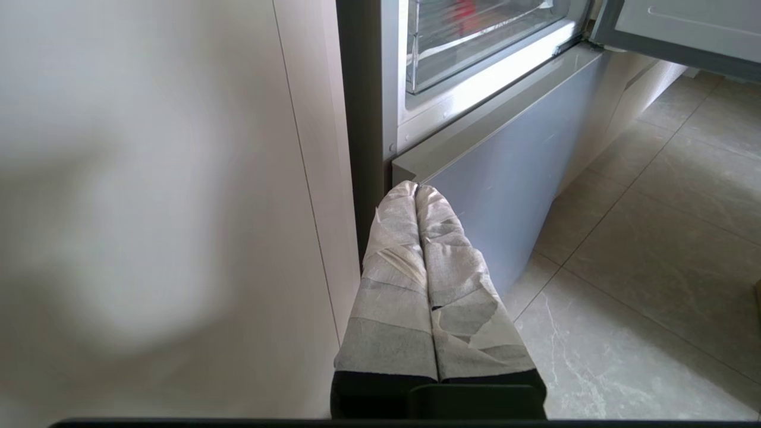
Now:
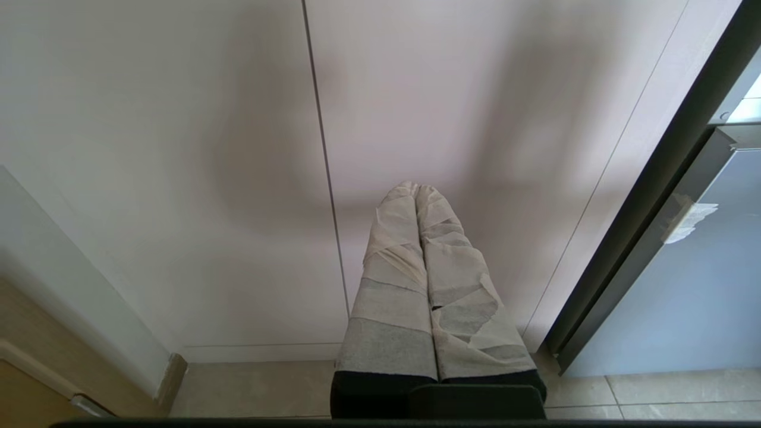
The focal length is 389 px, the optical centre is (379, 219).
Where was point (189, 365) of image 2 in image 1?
out of view
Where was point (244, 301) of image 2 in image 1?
out of view
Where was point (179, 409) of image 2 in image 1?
out of view
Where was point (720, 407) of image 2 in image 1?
[597, 353]
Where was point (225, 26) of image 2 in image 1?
out of view
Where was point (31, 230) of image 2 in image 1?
out of view
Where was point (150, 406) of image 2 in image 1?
out of view
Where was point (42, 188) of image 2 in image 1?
out of view
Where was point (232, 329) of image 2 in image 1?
out of view
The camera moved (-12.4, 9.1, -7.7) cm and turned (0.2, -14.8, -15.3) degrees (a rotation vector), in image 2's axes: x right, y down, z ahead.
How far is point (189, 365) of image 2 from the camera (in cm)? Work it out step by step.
Same point in image 1: out of view, so can't triangulate
Depth by eye: about 106.0 cm
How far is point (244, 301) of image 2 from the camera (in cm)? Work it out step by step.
Same point in image 1: out of view, so can't triangulate
Depth by eye: about 85.3 cm
